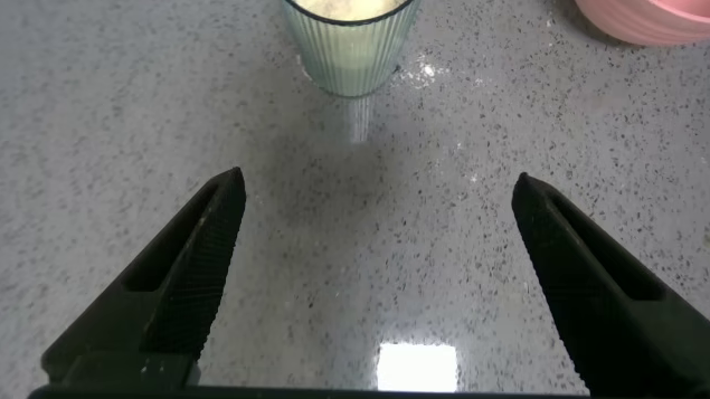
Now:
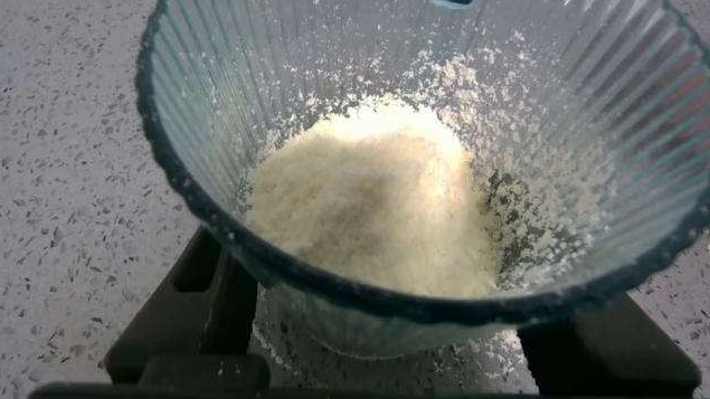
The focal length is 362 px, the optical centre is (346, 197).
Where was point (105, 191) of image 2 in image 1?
[213, 9]
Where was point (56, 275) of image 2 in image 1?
[203, 54]
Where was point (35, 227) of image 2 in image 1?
[183, 31]
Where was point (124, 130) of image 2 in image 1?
out of view
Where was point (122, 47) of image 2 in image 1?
out of view
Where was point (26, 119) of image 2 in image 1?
out of view
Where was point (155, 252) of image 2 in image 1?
[249, 40]
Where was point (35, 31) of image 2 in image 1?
out of view
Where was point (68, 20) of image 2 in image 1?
out of view
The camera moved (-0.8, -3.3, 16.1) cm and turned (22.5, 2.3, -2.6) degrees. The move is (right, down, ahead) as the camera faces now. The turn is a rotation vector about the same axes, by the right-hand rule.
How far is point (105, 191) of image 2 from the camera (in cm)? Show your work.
Same point in image 1: (213, 9)
Lens distortion: small
Corrected for the turn = (213, 9) rotated by (-22.5, -2.3, 2.6) degrees = (217, 159)
Parallax in x = 217 - 105 = 112 px
Pixels from centre = 217 - 346 = -129 px
Depth = (focal length * move right - pixels from centre * move ahead) / parallax = (362 * (-0.8) - (-129) * 16.1) / 112 = (-289.6 - (-2076.9)) / 112 = 1787.3 / 112 = 16.0 cm
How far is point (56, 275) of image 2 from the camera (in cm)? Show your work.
Same point in image 1: (203, 54)
Lens distortion: small
Corrected for the turn = (203, 54) rotated by (-22.5, -2.3, 2.6) degrees = (200, 196)
Parallax in x = 200 - 56 = 144 px
Pixels from centre = 200 - 346 = -146 px
Depth = (focal length * move right - pixels from centre * move ahead) / parallax = (362 * (-0.8) - (-146) * 16.1) / 144 = (-289.6 - (-2350.6)) / 144 = 2061 / 144 = 14.3 cm
